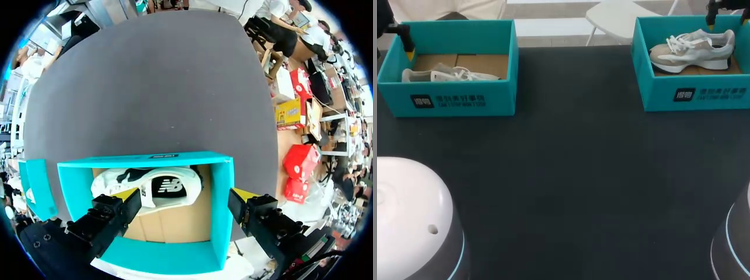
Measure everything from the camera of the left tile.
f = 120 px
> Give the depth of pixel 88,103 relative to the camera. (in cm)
30.6 cm
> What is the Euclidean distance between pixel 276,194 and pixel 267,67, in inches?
54.4 in
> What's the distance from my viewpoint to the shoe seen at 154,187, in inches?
10.2 in
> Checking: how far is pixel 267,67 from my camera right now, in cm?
84.3 cm
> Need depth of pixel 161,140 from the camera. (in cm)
30.9 cm
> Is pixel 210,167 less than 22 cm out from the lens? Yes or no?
no
